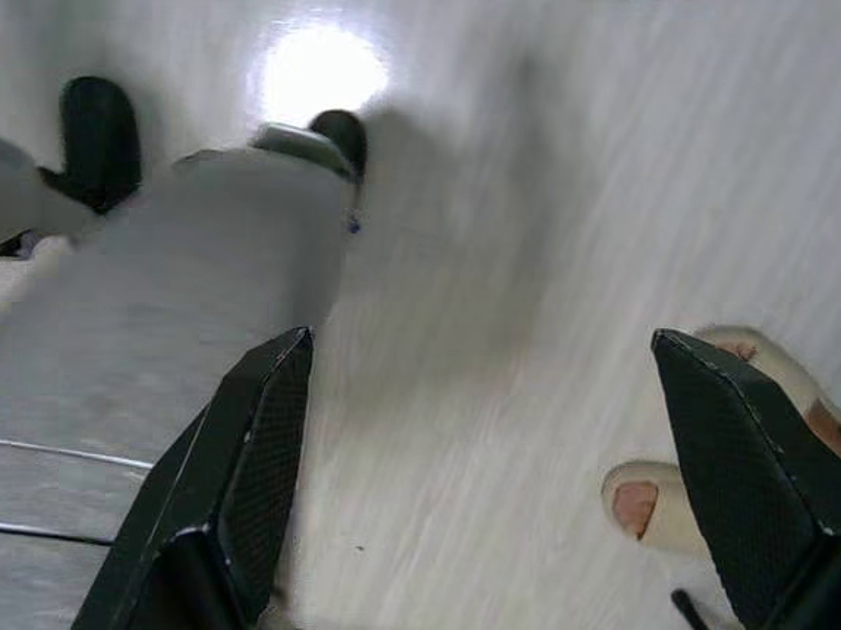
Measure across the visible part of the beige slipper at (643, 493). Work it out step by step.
True size: about 10.8 cm
Edge pixels: (632, 462), (664, 549)
Size in the image = sqrt((664 - 632)^2 + (549 - 462)^2) = 93 px
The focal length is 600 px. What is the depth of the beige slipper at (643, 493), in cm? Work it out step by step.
Depth = focal length * true size / size in the image = 600 * 10.8 / 93 = 69.7 cm
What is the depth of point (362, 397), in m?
0.667
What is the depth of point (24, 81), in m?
0.547
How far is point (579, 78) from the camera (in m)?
0.567
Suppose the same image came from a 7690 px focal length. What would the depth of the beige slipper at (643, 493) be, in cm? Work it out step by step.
Depth = focal length * true size / size in the image = 7690 * 10.8 / 93 = 893.0 cm
